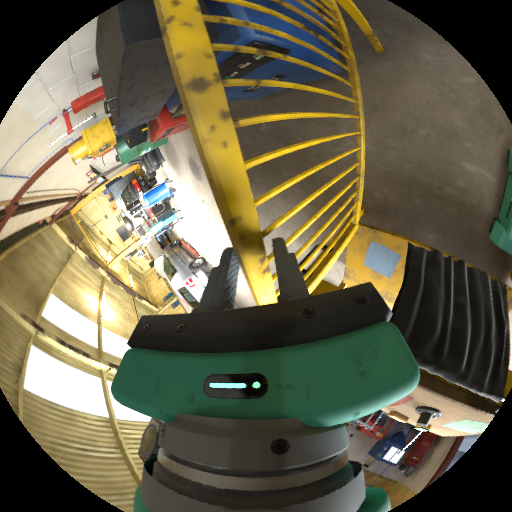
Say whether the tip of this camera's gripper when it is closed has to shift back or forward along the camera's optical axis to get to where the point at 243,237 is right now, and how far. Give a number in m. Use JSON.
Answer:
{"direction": "back", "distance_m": 0.030}

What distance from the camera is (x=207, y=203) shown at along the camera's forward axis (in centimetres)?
267.4

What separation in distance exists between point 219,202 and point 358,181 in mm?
317

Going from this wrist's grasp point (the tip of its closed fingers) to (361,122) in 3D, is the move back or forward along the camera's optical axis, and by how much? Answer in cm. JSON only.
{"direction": "forward", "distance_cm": 5.0}

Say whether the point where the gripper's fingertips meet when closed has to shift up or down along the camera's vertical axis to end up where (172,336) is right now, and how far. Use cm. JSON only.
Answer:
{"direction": "down", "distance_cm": 3.6}

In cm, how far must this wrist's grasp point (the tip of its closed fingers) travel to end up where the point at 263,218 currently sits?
172.5

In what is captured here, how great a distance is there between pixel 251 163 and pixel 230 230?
4.8 centimetres

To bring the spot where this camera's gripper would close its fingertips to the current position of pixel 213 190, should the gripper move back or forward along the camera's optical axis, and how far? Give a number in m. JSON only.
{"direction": "back", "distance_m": 0.053}

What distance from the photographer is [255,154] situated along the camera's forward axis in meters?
1.305

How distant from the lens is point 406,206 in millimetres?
688

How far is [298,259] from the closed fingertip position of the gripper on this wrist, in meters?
1.729

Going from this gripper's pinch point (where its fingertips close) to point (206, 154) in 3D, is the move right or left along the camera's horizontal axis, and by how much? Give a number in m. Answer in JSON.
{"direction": "left", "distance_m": 0.026}

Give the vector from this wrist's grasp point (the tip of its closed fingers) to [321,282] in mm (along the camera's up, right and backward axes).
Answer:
(-104, 250, -470)

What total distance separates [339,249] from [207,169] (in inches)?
11.88

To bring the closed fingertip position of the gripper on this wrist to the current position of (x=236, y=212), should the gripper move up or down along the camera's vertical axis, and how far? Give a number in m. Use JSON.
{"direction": "up", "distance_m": 0.025}

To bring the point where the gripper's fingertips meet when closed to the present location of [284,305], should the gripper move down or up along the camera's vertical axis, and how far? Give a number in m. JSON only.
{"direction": "down", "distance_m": 0.022}

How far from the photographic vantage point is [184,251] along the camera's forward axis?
245.61 inches

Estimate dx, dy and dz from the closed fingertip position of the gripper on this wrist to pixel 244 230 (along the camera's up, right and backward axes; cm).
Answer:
(1.5, -0.7, 3.2)

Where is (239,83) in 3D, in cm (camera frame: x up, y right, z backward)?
(10.8, -1.0, -6.9)

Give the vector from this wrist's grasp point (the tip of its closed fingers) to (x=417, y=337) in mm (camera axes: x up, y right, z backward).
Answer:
(-198, 386, -99)
